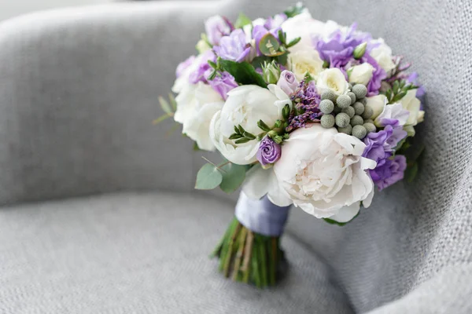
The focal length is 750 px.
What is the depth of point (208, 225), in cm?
95.5
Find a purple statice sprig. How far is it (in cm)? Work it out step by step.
Location: (304, 106)
Endpoints: (298, 128), (311, 80)
Size in pixels = sqrt((311 - 298)^2 + (128 - 80)^2) = 50 px
True size ≈ 4.5 cm
Distance = focal length * true size / size in pixels = 750 * 4.5 / 50 = 67.5 cm
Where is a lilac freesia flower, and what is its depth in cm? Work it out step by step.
Location: (341, 46)
Endpoints: (319, 56), (369, 34)
Size in pixels = sqrt((369 - 319)^2 + (56 - 34)^2) = 55 px
True size ≈ 5.2 cm
Distance = focal length * true size / size in pixels = 750 * 5.2 / 55 = 70.9 cm
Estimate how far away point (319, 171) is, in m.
0.66
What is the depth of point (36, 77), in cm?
90.1
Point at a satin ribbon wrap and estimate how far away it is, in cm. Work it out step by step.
Location: (261, 215)
Endpoints: (236, 205), (284, 224)
Size in pixels = sqrt((284 - 236)^2 + (224 - 205)^2) = 52 px
True size ≈ 5.7 cm
Distance = focal length * true size / size in pixels = 750 * 5.7 / 52 = 82.2 cm
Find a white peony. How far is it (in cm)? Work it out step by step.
Location: (317, 174)
Endpoints: (248, 176), (375, 165)
Size in pixels = sqrt((375 - 248)^2 + (176 - 165)^2) = 127 px
True size ≈ 11.4 cm
Distance = focal length * true size / size in pixels = 750 * 11.4 / 127 = 67.3 cm
